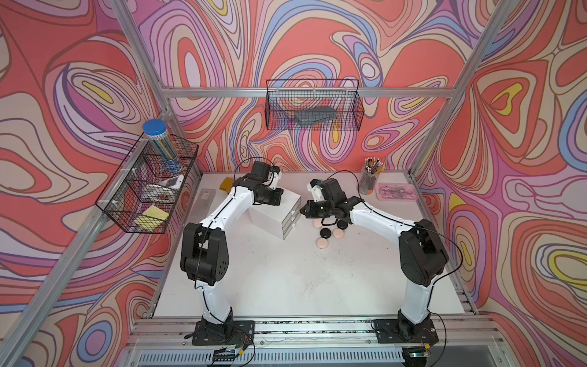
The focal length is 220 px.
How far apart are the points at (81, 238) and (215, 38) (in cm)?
73.9
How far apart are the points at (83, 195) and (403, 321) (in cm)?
95.9
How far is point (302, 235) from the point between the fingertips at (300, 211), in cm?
12.9
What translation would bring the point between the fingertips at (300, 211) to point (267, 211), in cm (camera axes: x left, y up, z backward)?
13.2, 0.3, 1.8
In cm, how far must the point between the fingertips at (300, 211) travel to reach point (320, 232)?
15.1
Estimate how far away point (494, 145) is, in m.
0.75
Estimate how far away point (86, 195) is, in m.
0.60
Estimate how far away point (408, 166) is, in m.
1.25
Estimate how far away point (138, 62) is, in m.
0.79
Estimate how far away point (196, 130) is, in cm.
106.2
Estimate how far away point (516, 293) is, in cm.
68.4
